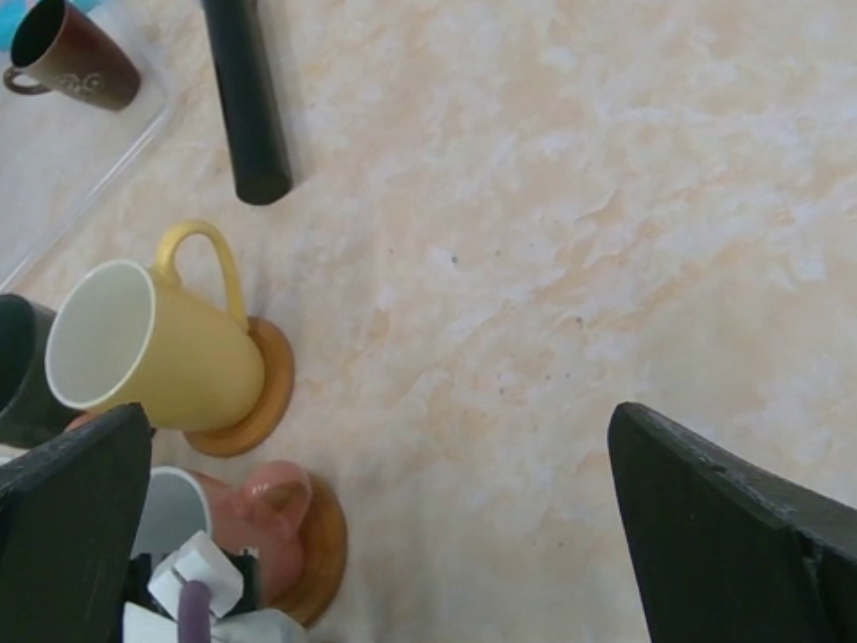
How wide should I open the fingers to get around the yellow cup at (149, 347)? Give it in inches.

4.4 in

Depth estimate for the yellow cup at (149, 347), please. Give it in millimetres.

378 mm

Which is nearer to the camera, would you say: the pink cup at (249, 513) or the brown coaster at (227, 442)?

the pink cup

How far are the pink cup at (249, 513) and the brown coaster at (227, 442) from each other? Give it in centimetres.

11.3 cm

